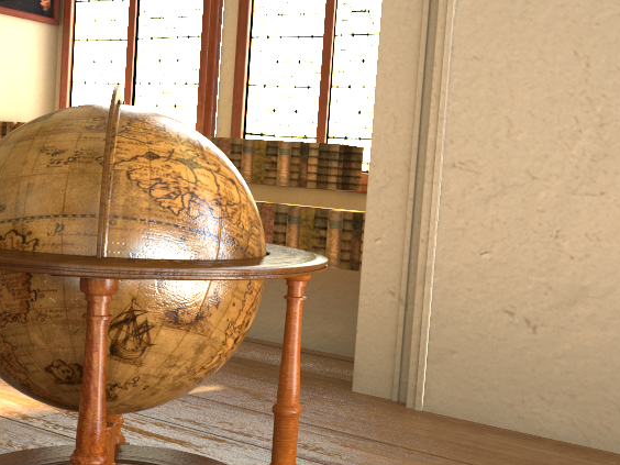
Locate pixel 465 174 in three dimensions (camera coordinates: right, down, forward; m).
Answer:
(0.82, -0.31, 5.11)

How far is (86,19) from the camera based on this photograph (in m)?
8.31

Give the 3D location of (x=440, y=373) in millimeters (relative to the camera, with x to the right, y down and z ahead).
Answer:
(702, 759, 5199)

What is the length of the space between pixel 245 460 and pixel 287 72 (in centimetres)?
359

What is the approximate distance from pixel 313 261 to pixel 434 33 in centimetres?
286

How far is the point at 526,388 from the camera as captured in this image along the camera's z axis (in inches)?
193

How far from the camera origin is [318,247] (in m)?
6.11

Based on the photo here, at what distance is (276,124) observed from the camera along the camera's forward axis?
7.12 meters

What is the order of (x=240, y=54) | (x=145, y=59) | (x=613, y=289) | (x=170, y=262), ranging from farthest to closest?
(x=145, y=59) → (x=240, y=54) → (x=613, y=289) → (x=170, y=262)

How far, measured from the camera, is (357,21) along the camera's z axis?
669cm

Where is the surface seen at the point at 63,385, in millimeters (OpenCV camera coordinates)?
(-652, 406, 2630)

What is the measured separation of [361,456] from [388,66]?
2.28 metres

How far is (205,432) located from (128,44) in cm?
423

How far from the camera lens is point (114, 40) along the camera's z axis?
8.11 meters

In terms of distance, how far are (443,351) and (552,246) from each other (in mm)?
841

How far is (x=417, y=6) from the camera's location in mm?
5388

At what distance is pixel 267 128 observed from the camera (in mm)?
7165

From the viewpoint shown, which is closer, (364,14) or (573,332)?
(573,332)

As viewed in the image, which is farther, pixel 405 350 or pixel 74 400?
pixel 405 350

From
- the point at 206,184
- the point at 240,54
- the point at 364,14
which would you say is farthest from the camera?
the point at 240,54

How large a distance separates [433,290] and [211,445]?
5.07 ft

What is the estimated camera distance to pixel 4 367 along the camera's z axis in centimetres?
267

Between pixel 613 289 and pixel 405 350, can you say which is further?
pixel 405 350
